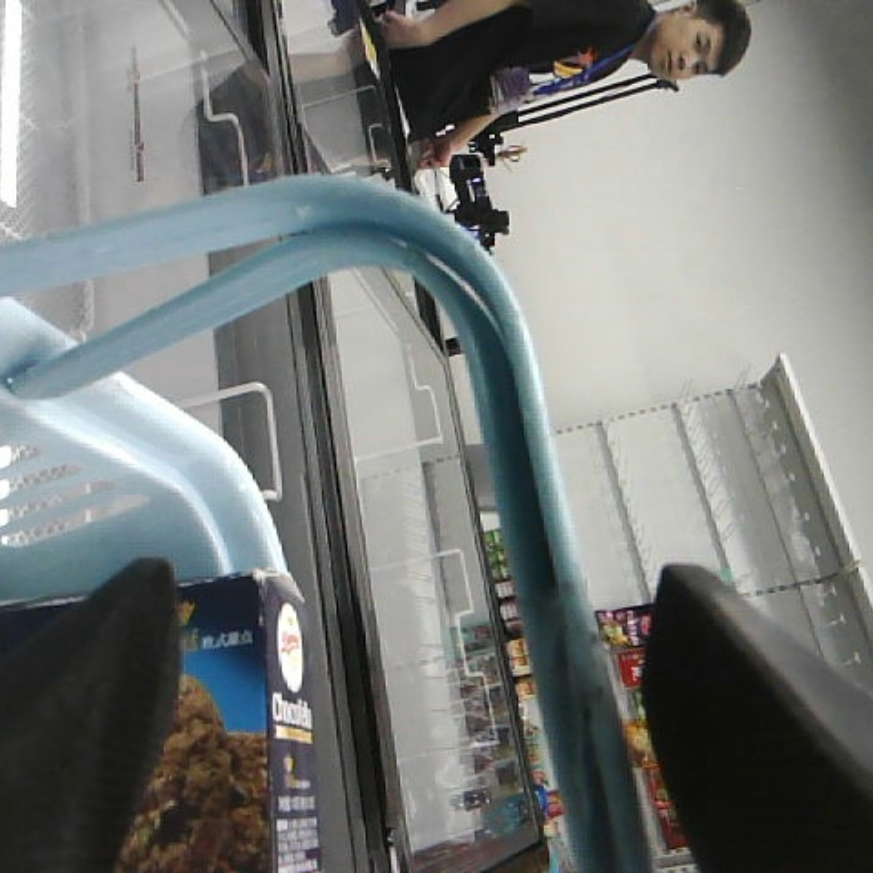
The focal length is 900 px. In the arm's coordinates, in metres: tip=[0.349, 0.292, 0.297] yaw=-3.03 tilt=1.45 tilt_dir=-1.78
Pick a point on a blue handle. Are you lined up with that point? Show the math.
Blue handle: pixel (355, 222)
Going straight down, the gripper lands at: (425, 620)
Error right in the picture ≈ -0.030 m
Error up in the picture ≈ 0.055 m
Picture right, in the arm's axes = (cos(yaw), sin(yaw)) = (cos(-3.03), sin(-3.03)) = (-0.994, -0.111)
Picture up, in the arm's axes = (-sin(yaw), cos(yaw)) = (0.111, -0.994)
Move = error right × picture right + error up × picture up = -0.030 × (-0.994, -0.111) + 0.055 × (0.111, -0.994) = (0.036, -0.051) m
Goal = tip + move = (0.349, 0.292) + (0.036, -0.051) = (0.385, 0.241) m
Distance to move = √(0.036² + (-0.051)²) = 0.062 m
Lined up (within 0.02 m)? 0.062 ≥ 0.02, so no
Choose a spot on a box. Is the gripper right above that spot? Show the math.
Box: pixel (237, 762)
Going straight down, the gripper lands at: (425, 620)
Error right in the picture ≈ 0.085 m (measured parallel to the ground, though from here the point appears left of the landing spot)
Error up in the picture ≈ 0.034 m (measured parallel to the ground, though from here the point appears below the landing spot)
Picture right, in the arm's axes = (cos(yaw), sin(yaw)) = (cos(-3.03), sin(-3.03)) = (-0.994, -0.111)
Picture up, in the arm's axes = (-sin(yaw), cos(yaw)) = (0.111, -0.994)
Move = error right × picture right + error up × picture up = 0.085 × (-0.994, -0.111) + 0.034 × (0.111, -0.994) = (-0.081, -0.043) m
Goal = tip + move = (0.349, 0.292) + (-0.081, -0.043) = (0.268, 0.249) m
Distance to move = √((-0.081)² + (-0.043)²) = 0.092 m
Lined up (within 0.02 m)? 0.092 ≥ 0.02, so no
